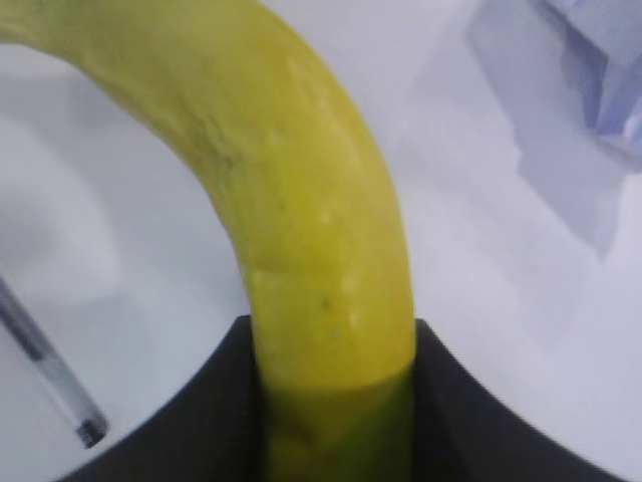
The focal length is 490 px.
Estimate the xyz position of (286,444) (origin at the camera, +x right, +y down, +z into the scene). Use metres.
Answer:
(-0.006, 0.039, 0.088)

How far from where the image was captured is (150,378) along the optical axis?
0.191 metres

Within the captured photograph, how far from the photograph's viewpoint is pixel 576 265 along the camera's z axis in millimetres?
210

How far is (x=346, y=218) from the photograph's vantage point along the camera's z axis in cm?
8.2

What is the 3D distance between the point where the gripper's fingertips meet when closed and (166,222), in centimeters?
9.9

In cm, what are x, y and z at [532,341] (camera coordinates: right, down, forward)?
(8.8, 4.9, 20.8)

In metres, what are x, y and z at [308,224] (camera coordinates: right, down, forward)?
(-0.002, 0.000, 0.080)

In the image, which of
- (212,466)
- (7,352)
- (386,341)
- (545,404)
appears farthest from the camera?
(545,404)

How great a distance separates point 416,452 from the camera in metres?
0.083

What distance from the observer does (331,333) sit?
0.083 metres

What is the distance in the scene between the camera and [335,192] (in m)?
0.081

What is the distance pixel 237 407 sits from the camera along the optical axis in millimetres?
80

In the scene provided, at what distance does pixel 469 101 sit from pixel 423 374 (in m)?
0.143

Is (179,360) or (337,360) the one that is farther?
(179,360)

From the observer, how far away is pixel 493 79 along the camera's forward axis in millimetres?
204

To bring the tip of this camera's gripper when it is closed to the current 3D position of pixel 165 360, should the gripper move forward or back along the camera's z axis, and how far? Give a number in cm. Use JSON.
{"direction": "forward", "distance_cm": 7.1}

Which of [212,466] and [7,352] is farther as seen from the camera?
[7,352]

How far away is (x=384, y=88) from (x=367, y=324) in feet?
0.448

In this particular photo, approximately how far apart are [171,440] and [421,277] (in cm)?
14.5

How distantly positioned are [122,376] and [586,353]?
18.9 centimetres

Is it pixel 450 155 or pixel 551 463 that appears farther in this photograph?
pixel 450 155

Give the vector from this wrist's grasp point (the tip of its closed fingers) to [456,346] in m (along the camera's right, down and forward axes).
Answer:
(0.053, 0.019, 0.083)

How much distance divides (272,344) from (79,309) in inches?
5.13

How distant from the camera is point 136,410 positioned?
0.190m

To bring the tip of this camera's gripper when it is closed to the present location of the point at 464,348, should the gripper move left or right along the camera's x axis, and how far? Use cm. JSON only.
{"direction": "right", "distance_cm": 5.7}

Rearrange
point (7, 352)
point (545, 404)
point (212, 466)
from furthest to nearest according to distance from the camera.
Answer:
point (545, 404) → point (7, 352) → point (212, 466)

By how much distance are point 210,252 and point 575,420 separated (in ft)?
0.550
